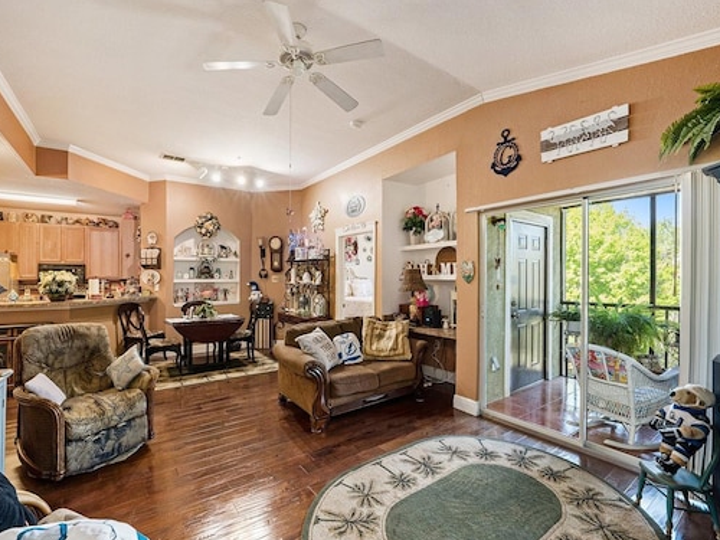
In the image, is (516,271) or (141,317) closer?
(516,271)

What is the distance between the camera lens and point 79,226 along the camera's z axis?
6.20m

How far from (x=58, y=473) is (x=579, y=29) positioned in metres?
4.31

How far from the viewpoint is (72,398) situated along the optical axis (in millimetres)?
2452

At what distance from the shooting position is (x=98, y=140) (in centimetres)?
394

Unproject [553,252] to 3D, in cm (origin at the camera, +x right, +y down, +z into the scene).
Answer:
(214, -18, 413)

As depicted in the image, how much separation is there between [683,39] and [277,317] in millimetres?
5596

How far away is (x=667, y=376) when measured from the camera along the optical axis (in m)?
2.70

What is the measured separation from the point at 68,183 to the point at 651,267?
6277mm

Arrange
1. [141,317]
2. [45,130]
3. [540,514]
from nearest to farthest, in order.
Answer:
[540,514], [45,130], [141,317]

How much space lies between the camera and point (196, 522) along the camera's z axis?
184 centimetres

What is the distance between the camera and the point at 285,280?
6171 millimetres

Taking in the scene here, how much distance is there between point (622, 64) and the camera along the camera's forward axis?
261 centimetres

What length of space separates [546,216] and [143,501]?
4.33 meters

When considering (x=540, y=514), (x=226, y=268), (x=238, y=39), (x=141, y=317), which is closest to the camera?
(x=540, y=514)

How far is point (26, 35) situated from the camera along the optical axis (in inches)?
85.9

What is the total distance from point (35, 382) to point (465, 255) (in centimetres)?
356

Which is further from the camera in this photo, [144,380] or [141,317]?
[141,317]

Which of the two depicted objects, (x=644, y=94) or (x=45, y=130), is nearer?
(x=644, y=94)

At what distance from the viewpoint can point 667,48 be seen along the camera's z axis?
2.43 metres

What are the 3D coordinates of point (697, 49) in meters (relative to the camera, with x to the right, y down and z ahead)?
(2.05, -1.34, 2.36)

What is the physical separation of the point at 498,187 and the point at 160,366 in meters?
4.86

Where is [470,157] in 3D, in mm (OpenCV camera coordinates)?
(1029, -1064, 3488)
